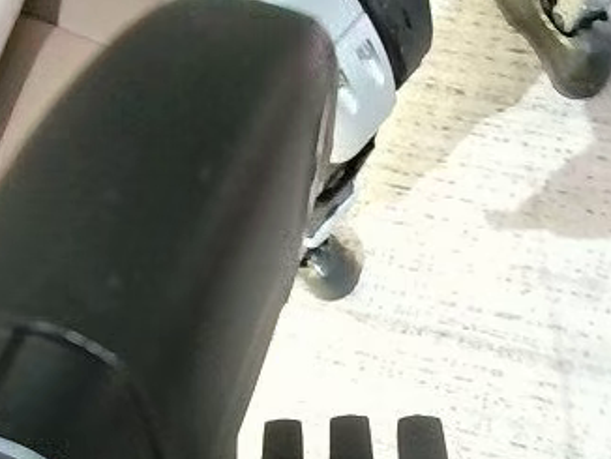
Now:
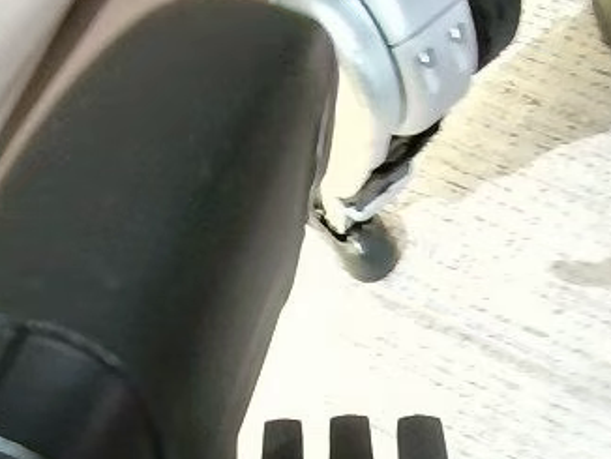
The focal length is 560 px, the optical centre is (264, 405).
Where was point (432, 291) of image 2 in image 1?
[399, 296]
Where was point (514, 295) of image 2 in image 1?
[479, 283]
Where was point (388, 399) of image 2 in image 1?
[377, 404]
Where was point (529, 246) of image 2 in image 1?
[483, 233]
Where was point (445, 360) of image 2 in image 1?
[427, 360]
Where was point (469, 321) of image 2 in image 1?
[442, 317]
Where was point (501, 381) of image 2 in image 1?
[485, 369]
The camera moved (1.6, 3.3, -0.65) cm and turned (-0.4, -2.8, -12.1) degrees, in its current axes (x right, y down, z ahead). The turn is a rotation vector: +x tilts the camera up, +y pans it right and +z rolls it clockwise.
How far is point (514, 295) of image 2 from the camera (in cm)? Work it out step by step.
Same point in image 1: (479, 283)
Lens distortion: small
Corrected for the turn = (479, 283) rotated by (0.4, 2.8, 12.1) degrees = (533, 328)
Shift in y = 328 - 295 = 33 px
Pixels from centre = 328 - 405 = -77 px
Depth = (focal length * move down - pixels from centre * move ahead) / shift = (560 * 3.3 - (-77) * (-0.65)) / 33 = (1848 - 50.05) / 33 = 1797.95 / 33 = 54.5 cm
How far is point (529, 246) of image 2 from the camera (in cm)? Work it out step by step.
Same point in image 1: (483, 233)
Lens distortion: small
Corrected for the turn = (483, 233) rotated by (0.4, 2.8, 12.1) degrees = (548, 279)
Shift in y = 279 - 246 = 33 px
Pixels from centre = 279 - 405 = -126 px
Depth = (focal length * move down - pixels from centre * move ahead) / shift = (560 * 3.3 - (-126) * (-0.65)) / 33 = (1848 - 81.9) / 33 = 1766.1 / 33 = 53.5 cm
